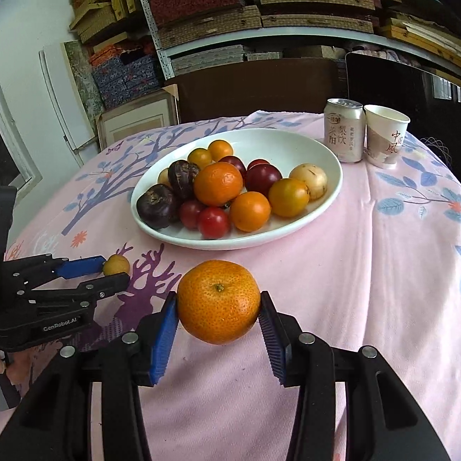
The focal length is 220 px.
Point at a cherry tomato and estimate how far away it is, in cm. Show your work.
Pixel: (213, 220)
Edges: (198, 223), (229, 223)
Span in pixels = 229 - 198 = 31 px
Real span ≈ 2.8 cm
Distance = focal length · real span / span in pixels = 220 · 2.8 / 31 = 19.9 cm
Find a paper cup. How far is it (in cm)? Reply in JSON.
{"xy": [386, 128], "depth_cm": 19.5}
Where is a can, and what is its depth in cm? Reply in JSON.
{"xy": [345, 119], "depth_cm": 22.2}
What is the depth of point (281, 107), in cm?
87.4
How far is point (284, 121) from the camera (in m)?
0.405
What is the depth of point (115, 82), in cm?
104.7
